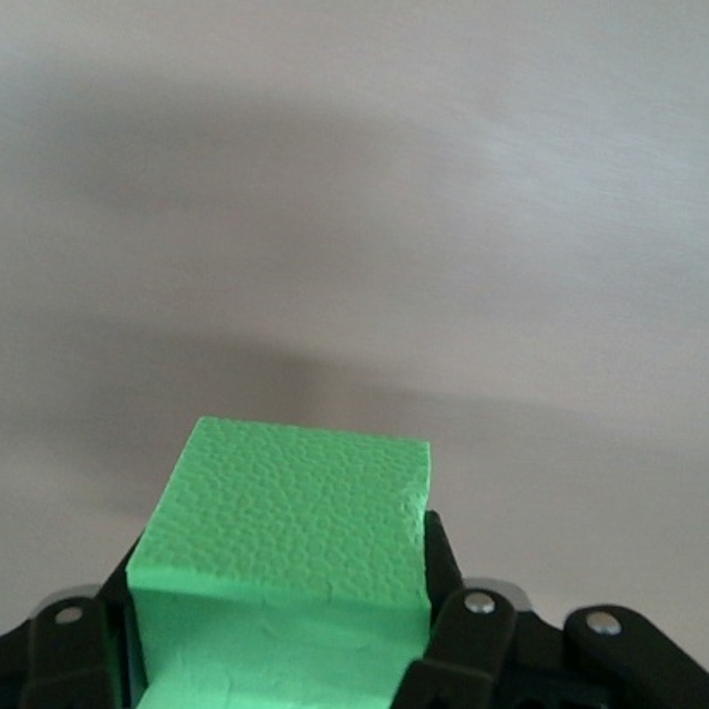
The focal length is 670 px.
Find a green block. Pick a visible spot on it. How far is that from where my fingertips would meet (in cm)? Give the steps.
Where the fingertips would meet: pixel (294, 542), depth: about 16.4 cm
Green block: pixel (278, 562), depth: about 12.1 cm
Forward = object depth - fingertip depth = 12.1 - 16.4 = -4.3 cm
Right of the fingertips: about 0.0 cm
Down from the fingertips: about -1.2 cm
Total distance = sqrt(forward^2 + right^2 + down^2) = sqrt((-4.3)^2 + 0.0^2 + (-1.2)^2) = 4.5 cm
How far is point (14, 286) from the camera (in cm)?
23.6
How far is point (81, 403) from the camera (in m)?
0.24
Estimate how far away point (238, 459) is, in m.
0.15
